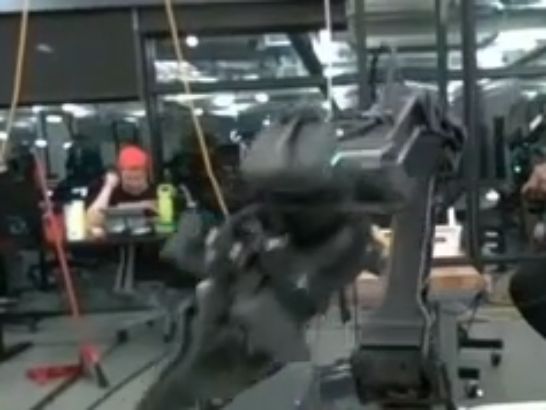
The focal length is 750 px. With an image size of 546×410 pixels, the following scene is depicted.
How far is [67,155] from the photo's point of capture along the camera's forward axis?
4.70 m

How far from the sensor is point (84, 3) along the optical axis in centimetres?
465.7

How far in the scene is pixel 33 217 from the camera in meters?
4.57

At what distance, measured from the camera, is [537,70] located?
14.381 ft

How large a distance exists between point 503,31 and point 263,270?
4274 mm

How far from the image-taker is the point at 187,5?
15.083 ft

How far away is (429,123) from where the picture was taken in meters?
0.76

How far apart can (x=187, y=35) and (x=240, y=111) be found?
536 millimetres

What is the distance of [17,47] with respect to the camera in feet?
15.44

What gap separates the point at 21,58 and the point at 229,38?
1213 mm

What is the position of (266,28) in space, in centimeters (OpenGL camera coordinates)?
(-2.0, 103.8, -457.7)

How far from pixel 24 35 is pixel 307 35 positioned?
5.397ft

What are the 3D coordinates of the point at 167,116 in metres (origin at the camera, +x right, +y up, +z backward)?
(-0.610, 0.520, -4.664)

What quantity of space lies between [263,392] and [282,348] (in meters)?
0.41

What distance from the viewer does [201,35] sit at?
4.63 metres

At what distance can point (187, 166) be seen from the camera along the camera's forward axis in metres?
4.63

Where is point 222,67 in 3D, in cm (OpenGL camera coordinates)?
(-28.0, 81.0, -463.1)
